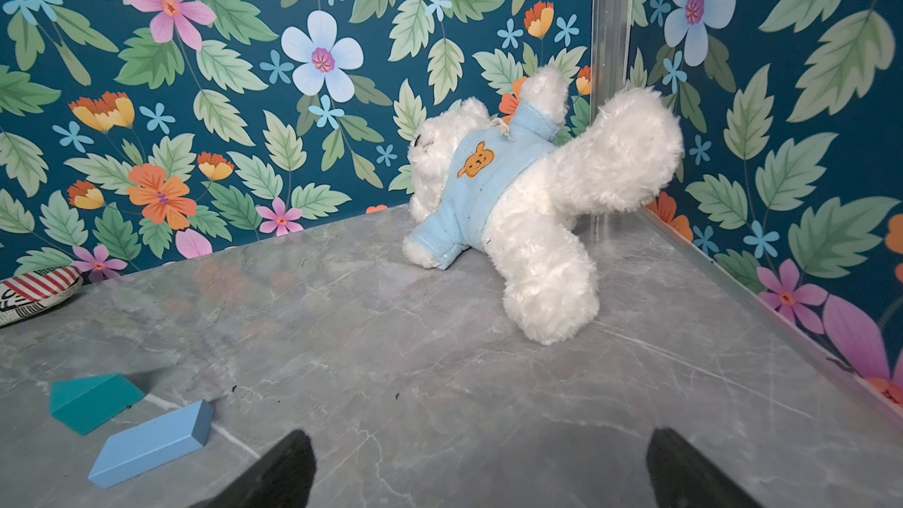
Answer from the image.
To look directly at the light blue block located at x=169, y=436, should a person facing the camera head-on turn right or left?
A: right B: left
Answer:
A: right
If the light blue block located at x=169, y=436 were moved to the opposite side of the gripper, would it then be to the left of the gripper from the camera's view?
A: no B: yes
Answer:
A: no
